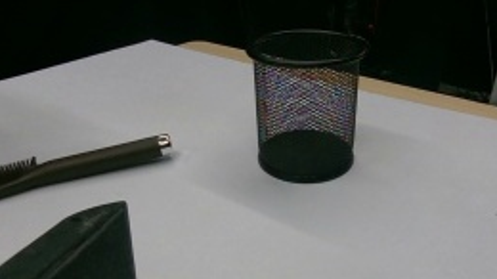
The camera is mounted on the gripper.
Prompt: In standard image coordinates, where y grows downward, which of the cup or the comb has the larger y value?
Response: the comb

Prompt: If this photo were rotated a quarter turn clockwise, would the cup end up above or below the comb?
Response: below

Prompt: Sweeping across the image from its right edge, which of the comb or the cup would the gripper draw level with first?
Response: the cup

